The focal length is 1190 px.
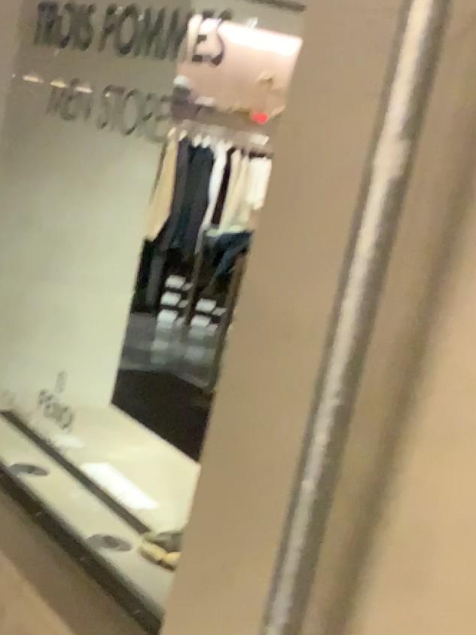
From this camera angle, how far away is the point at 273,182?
217 centimetres

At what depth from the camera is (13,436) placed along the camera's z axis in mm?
4112

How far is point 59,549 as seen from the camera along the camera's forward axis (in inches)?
121

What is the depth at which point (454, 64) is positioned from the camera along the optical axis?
5.82 feet

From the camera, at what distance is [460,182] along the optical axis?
1804mm

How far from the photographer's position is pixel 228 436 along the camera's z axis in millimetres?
2176

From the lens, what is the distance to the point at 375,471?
6.08ft

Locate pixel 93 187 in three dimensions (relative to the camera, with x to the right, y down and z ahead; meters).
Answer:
(-0.56, -0.50, 4.67)

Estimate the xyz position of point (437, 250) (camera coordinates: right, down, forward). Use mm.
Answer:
(295, -97, 1824)

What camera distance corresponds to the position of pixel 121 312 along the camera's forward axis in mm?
4708

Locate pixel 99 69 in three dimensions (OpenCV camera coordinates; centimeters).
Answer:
(-53, -93, 459)

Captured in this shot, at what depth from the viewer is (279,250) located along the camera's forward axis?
2.13 m
